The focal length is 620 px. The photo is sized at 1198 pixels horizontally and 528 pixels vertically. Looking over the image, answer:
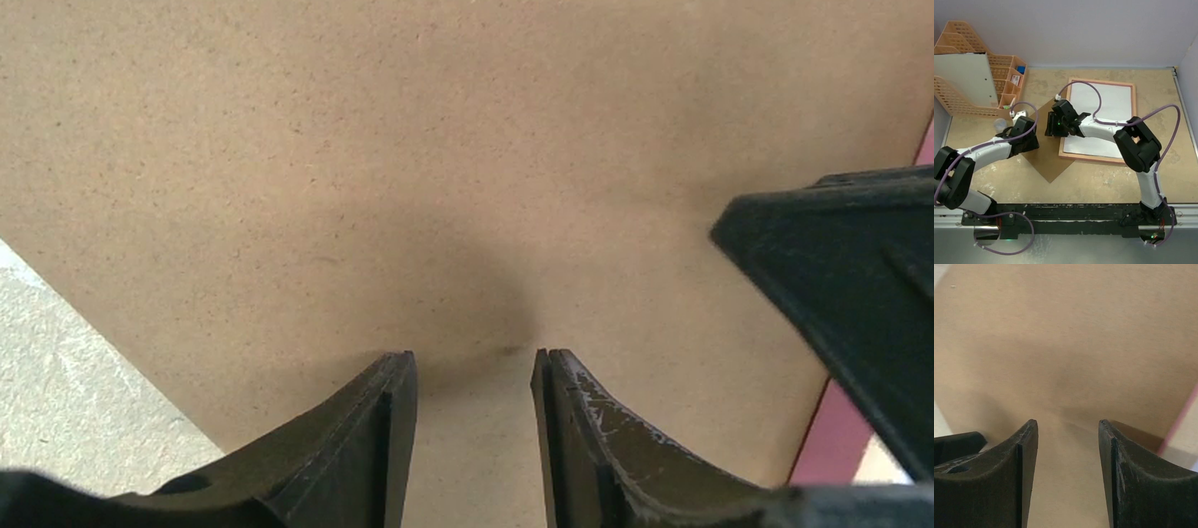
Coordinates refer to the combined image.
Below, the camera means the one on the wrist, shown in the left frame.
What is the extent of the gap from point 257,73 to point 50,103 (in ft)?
0.136

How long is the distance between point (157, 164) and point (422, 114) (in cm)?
5.9

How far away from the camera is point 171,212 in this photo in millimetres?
142

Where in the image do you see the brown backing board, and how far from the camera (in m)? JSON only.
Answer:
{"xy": [367, 125], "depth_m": 0.144}

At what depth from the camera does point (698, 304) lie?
0.170m

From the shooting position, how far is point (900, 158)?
6.70 inches

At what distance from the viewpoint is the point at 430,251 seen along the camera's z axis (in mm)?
153

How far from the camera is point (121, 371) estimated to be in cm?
14.8

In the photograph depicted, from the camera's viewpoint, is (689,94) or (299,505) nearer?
(299,505)

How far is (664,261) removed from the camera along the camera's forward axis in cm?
16.5

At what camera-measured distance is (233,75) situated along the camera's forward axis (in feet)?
0.449

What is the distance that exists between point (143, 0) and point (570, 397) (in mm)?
118

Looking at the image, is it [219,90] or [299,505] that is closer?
[299,505]

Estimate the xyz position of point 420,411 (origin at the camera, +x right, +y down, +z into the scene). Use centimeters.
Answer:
(-1.2, 3.9, 16.3)

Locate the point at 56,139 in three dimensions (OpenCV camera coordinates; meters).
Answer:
(-0.086, -0.026, 0.134)

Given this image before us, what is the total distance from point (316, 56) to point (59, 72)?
0.051 m

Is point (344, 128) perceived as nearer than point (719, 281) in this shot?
Yes

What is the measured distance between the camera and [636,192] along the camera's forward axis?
0.520ft
